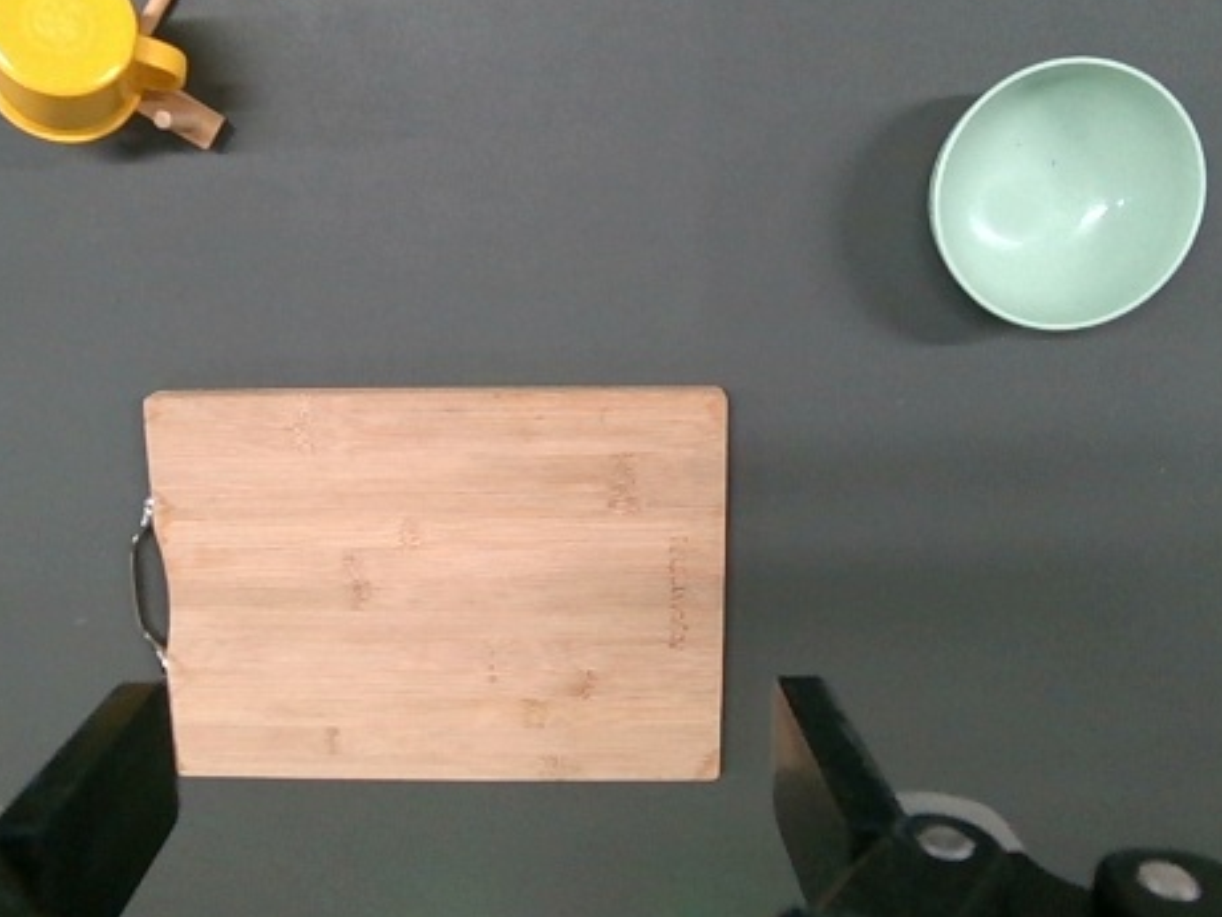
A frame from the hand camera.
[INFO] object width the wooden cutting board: 12.9 inches
